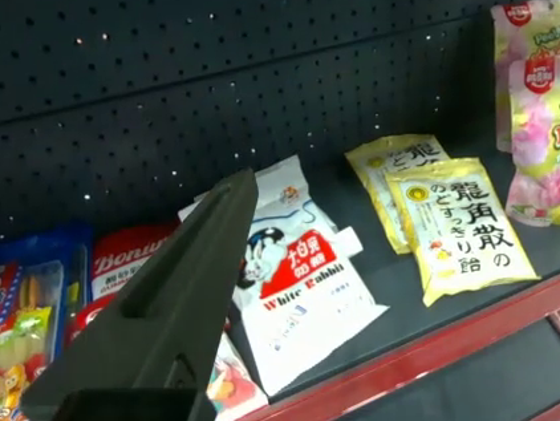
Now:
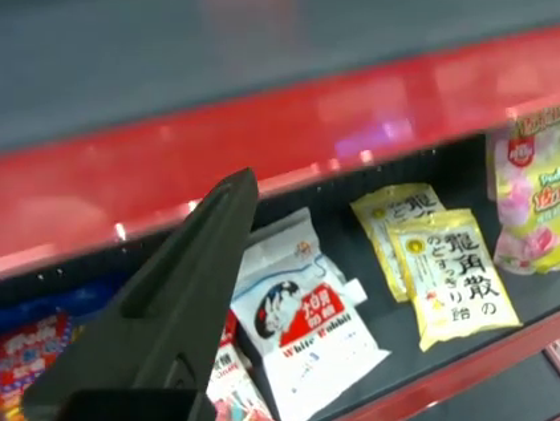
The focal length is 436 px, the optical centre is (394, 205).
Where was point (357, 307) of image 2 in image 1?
[351, 258]
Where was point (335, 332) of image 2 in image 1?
[325, 283]
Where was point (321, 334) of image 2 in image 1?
[309, 284]
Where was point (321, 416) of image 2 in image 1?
[310, 377]
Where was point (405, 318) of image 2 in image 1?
[406, 270]
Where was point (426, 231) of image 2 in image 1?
[429, 179]
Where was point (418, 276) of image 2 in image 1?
[421, 225]
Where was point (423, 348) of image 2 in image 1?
[428, 303]
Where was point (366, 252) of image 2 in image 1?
[363, 203]
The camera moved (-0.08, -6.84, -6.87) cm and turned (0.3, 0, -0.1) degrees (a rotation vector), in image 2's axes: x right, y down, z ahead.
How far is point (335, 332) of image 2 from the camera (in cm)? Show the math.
In image 1: (325, 283)
Lens distortion: small
With the camera's turn undone = (325, 283) rotated by (-0.3, 0, 0.1) degrees = (325, 285)
Parallax in y = 285 - 332 = -47 px
Pixels from centre = 285 - 205 = 80 px
Depth = (focal length * move down - pixels from centre * move ahead) / parallax = (436 * (-6.84) - 80 * (-6.87)) / (-47) = (-2982.24 - (-549.6)) / (-47) = -2432.64 / (-47) = 51.8 cm
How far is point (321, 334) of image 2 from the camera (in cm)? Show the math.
In image 1: (309, 284)
Lens distortion: small
With the camera's turn undone = (309, 284) rotated by (-0.3, 0, 0.1) degrees = (309, 286)
Parallax in y = 286 - 334 = -48 px
Pixels from centre = 286 - 205 = 81 px
Depth = (focal length * move down - pixels from centre * move ahead) / parallax = (436 * (-6.84) - 81 * (-6.87)) / (-48) = (-2982.24 - (-556.47)) / (-48) = -2425.77 / (-48) = 50.5 cm
